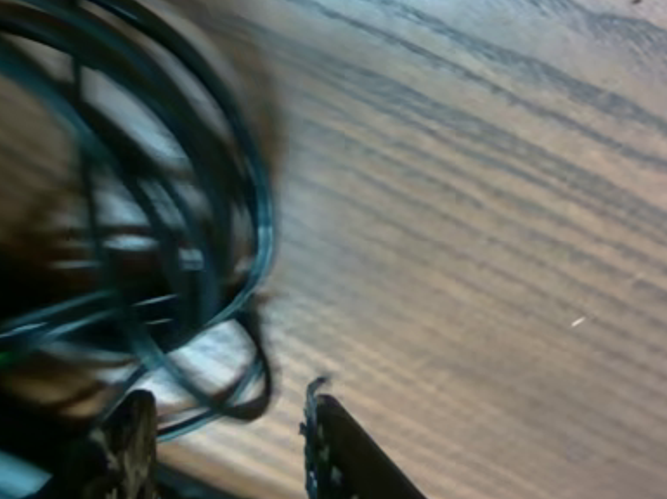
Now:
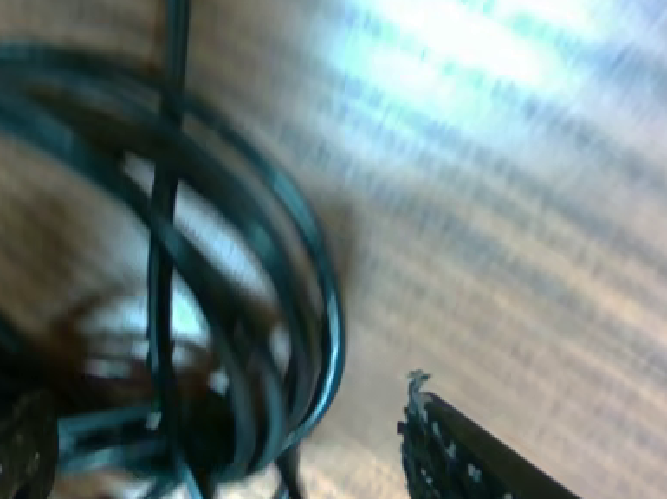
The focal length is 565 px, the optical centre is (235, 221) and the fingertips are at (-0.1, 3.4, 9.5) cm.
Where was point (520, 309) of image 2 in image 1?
[445, 149]
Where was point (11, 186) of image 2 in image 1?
out of view
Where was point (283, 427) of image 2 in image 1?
[219, 284]
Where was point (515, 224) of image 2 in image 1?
[428, 64]
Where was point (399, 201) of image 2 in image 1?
[314, 55]
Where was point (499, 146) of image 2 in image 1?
out of view
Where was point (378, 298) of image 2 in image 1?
[309, 158]
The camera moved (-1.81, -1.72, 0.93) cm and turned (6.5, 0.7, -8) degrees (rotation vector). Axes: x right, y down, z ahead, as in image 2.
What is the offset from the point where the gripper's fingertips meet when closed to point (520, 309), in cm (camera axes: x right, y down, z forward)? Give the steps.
Match in image 1: (445, 149)
Lens distortion: small
Without the rotation = (445, 149) rotated by (-6.5, -0.7, 8) degrees = (440, 243)
Shift in x = 440 - 520 = -80 px
Pixels from centre = 440 - 235 = 205 px
Depth = (focal length × move right - pixels from centre × move ahead) / shift = (565 × (-1.81) - 205 × 0.93) / (-80) = (-1022.65 - 190.65) / (-80) = -1213.3 / (-80) = 15.2 cm
Right of the camera = (x - centre x) × depth / focal length = (520 - 235) × 15.2 / 565 = 7.7 cm
Down from the camera = (y - centre y) × depth / focal length = (309 - 221) × 15.2 / 565 = 2.4 cm
From the fingertips = (right, down, depth) - fingertips = (7.7, 2.4, 15.2) - (-0.1, 3.4, 9.5) = (7.8, -1.0, 5.7) cm
Between the fingers? no
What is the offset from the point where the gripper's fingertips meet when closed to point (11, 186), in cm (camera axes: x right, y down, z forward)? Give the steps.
Match in image 1: out of view, so can't triangulate
Estimated depth ≈ 14.6 cm
Right of the camera = (x - centre x) × depth / focal length = (11 - 235) × 14.6 / 565 = -5.8 cm
Down from the camera = (y - centre y) × depth / focal length = (186 - 221) × 14.6 / 565 = -0.9 cm
From the fingertips = (right, down, depth) - fingertips = (-5.8, -0.9, 14.6) - (-0.1, 3.4, 9.5) = (-5.7, -4.3, 5.1) cm
Between the fingers? no
